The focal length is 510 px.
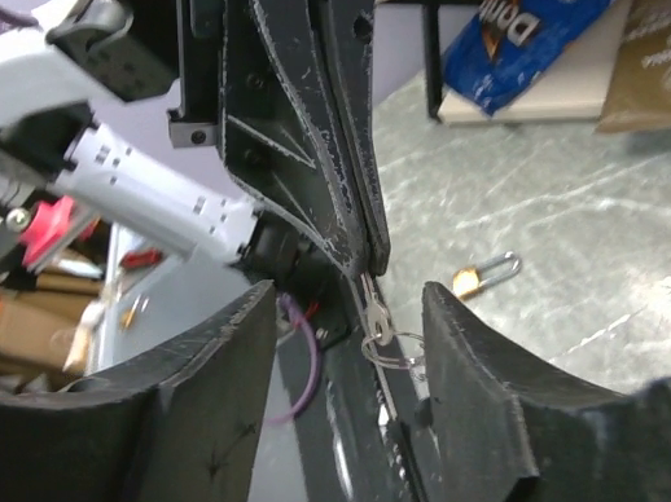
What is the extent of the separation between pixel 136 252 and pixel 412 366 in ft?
2.42

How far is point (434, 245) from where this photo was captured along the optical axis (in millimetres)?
610

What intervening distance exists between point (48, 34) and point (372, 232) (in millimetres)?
261

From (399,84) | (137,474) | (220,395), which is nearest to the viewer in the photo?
(137,474)

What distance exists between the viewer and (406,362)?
1.833 feet

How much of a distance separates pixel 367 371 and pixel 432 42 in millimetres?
435

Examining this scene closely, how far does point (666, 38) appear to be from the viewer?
1.515 feet

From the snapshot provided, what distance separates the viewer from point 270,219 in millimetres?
605

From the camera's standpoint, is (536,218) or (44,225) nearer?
(536,218)

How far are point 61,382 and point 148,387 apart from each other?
2580mm

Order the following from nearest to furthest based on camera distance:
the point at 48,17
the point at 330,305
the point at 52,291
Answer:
the point at 48,17 → the point at 330,305 → the point at 52,291

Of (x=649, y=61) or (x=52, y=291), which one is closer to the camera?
(x=649, y=61)

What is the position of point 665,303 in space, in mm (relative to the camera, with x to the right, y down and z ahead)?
(282, 45, 418)

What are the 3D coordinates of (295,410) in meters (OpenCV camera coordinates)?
(-0.046, 0.189, 0.615)

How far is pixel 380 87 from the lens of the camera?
0.82 metres

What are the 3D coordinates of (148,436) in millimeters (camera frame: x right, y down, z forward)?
(-23, 23, 66)

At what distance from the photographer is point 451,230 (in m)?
0.60

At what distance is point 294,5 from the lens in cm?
15.6

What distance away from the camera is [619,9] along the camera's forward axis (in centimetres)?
54.9

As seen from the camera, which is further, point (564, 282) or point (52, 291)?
point (52, 291)

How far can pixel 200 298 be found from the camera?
34.28 inches

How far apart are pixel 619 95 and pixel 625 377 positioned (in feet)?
0.90

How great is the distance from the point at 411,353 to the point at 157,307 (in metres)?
0.56
